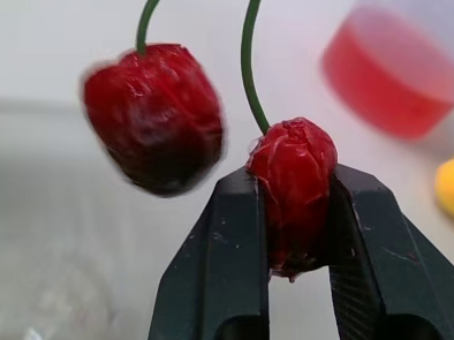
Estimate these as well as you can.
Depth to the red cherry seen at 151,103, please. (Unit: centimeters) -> The depth is 8.4 cm.
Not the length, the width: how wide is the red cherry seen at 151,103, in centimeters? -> I'd put it at 2.4 cm.
